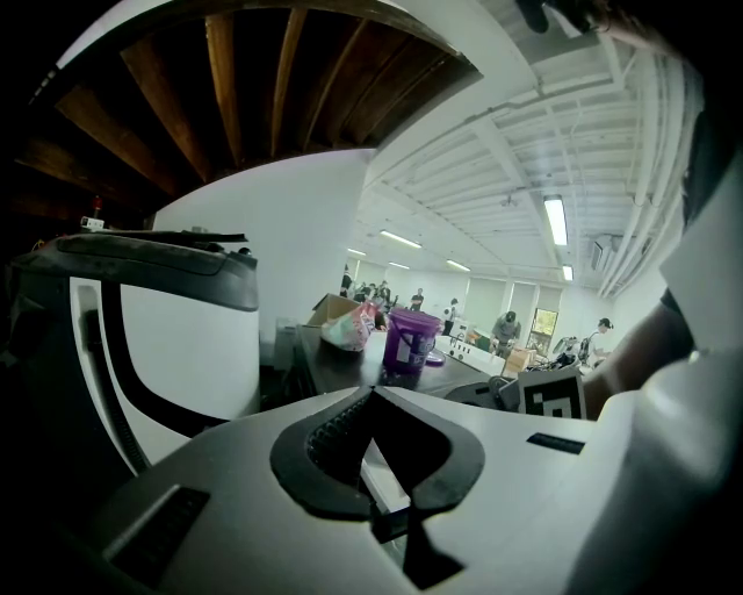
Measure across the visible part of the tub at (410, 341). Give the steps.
Real size: about 14.6 cm
Edges: (385, 338), (433, 346)
Size in pixels = sqrt((433 - 385)^2 + (346 - 338)^2) = 49 px
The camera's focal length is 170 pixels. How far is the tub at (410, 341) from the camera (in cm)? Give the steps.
Depth = focal length * real size / size in pixels = 170 * 14.6 / 49 = 50.7 cm
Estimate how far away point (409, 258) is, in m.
4.667
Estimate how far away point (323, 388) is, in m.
0.328
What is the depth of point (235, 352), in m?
0.307
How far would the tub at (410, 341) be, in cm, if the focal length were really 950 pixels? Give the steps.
Depth = focal length * real size / size in pixels = 950 * 14.6 / 49 = 283.1 cm
